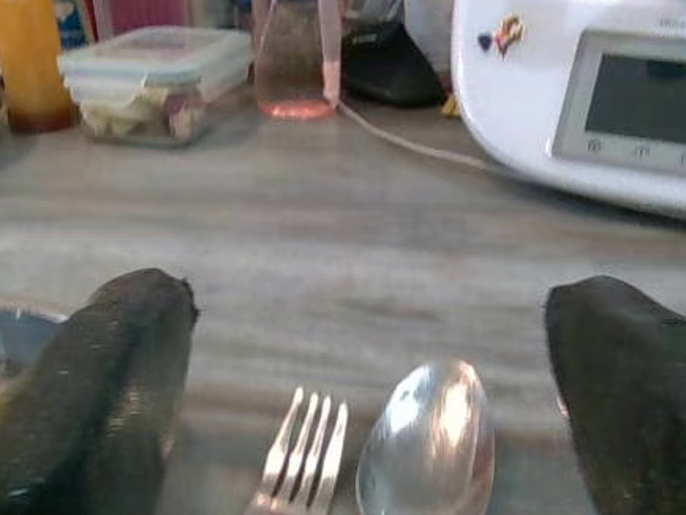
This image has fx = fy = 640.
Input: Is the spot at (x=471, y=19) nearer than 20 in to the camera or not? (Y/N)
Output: Y
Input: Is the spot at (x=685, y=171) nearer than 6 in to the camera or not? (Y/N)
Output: N
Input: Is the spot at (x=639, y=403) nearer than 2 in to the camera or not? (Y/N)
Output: N
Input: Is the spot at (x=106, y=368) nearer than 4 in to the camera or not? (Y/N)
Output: Y
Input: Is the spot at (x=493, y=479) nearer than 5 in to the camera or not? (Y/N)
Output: N
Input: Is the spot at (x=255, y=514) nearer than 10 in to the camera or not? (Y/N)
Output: Y
